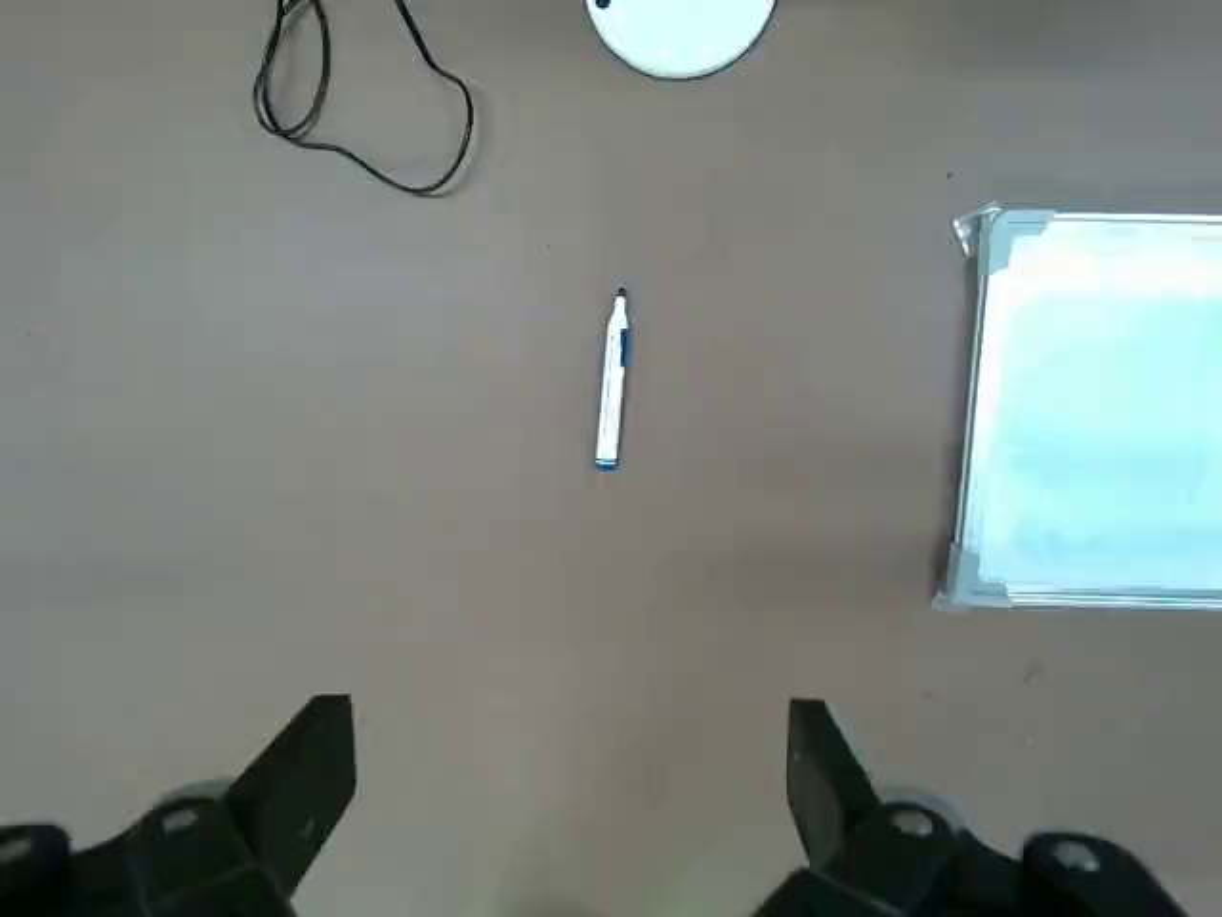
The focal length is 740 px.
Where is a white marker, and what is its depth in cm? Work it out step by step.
Pixel: (617, 325)
Endpoints: (605, 469), (623, 288)
Span in pixels = sqrt((623 - 605)**2 + (469 - 288)**2) = 182 px
Real span ~ 13.7 cm
Depth = focal length * real span / span in pixels = 740 * 13.7 / 182 = 55.7 cm
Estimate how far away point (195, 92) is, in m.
0.550
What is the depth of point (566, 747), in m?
0.613
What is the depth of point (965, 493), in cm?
56.3
